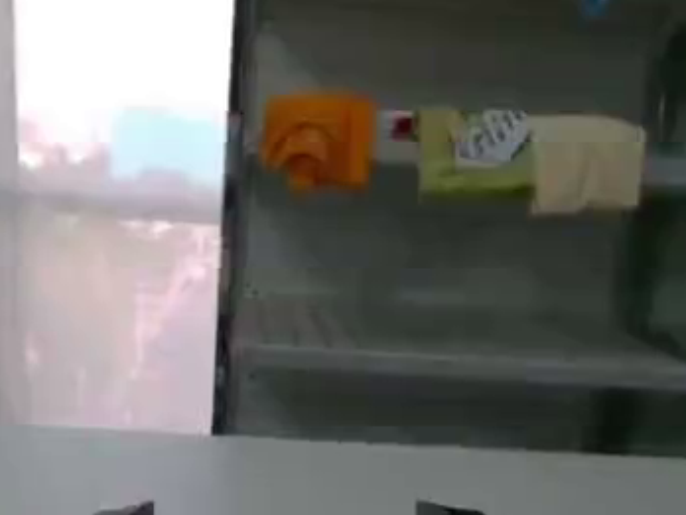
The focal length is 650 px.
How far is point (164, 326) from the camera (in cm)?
176.8
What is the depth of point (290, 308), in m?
1.42
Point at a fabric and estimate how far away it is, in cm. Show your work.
Location: (318, 123)
Edges: (263, 142), (373, 142)
Span in pixels = 373 − 263 = 110 px
Real span ≈ 18.2 cm
Depth = focal length × real span ÷ span in pixels = 650 × 18.2 ÷ 110 = 107.5 cm
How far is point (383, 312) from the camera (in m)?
1.44
